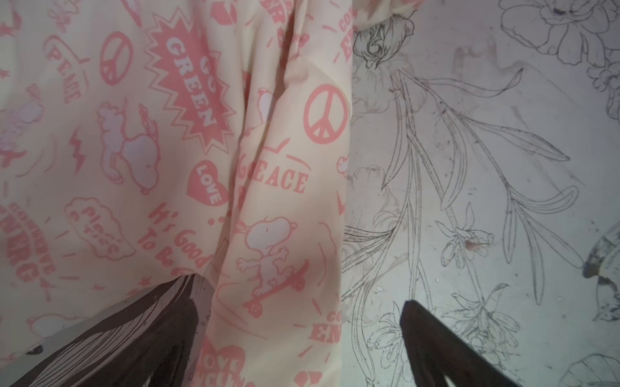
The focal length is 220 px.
Centering the tool tip on the jacket at (167, 133) calls for a sideways translation of 9 cm left.
In the gripper frame, the vertical correction needed to align with the jacket at (167, 133) is 5 cm up.
The approach depth from the fingertips to the jacket at (167, 133) is about 8 cm.
